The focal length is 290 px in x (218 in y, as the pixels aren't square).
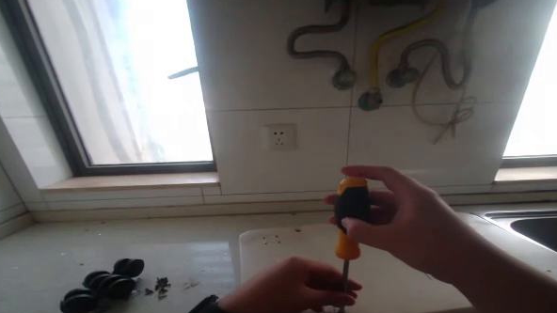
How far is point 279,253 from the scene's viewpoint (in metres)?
0.451

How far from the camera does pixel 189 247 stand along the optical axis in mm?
672

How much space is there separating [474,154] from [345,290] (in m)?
0.768

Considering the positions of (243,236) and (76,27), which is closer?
(243,236)

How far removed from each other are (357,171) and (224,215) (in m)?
0.658

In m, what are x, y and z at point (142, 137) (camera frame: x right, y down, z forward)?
(-0.690, -0.114, 1.573)

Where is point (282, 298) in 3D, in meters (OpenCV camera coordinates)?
(0.004, 0.180, 0.251)

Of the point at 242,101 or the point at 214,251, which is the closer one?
the point at 214,251

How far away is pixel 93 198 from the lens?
910 millimetres

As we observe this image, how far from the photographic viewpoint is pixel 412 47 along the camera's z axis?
746 mm

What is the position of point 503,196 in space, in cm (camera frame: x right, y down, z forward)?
(70.9, 16.5, 89.9)

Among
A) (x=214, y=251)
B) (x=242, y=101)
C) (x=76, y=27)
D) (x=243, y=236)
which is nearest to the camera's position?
(x=243, y=236)

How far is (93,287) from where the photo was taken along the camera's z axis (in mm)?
440

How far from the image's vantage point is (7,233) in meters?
0.782

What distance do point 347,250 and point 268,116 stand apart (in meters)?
0.600

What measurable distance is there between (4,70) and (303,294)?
110.6cm

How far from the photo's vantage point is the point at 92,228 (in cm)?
81.5

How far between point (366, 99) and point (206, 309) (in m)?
0.723

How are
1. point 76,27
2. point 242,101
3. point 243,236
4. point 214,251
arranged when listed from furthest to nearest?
point 76,27
point 242,101
point 214,251
point 243,236

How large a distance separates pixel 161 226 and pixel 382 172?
2.424 feet

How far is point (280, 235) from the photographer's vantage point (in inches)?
20.05

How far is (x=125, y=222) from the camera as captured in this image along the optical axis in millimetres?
850
